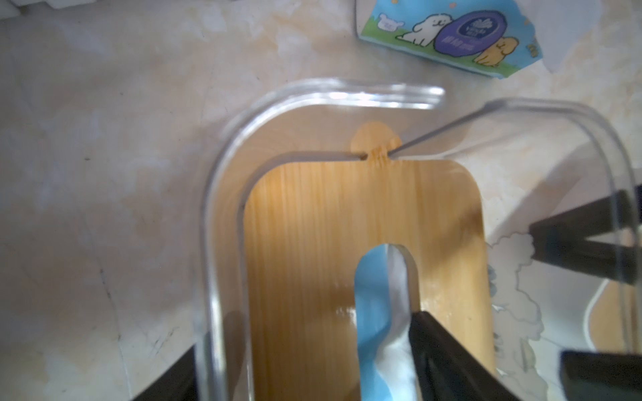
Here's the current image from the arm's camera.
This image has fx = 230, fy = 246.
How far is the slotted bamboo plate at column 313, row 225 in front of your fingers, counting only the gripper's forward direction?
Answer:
1.1 centimetres
